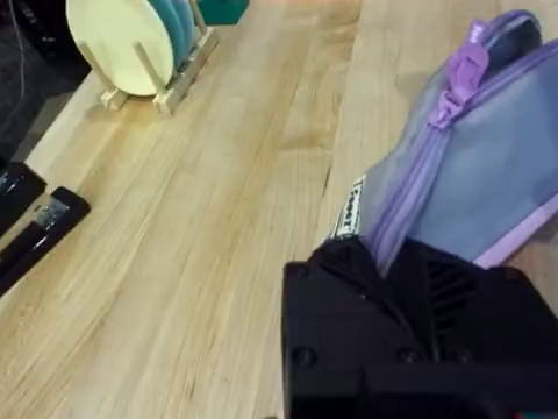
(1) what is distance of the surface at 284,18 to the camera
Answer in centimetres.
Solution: 48.9 cm
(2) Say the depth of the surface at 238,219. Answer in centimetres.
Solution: 32.6 cm
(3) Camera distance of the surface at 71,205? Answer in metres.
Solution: 0.359 m
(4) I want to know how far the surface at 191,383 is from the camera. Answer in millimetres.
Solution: 257 mm
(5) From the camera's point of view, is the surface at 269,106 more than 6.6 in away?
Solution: yes
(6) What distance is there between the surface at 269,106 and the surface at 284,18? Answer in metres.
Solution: 0.152 m
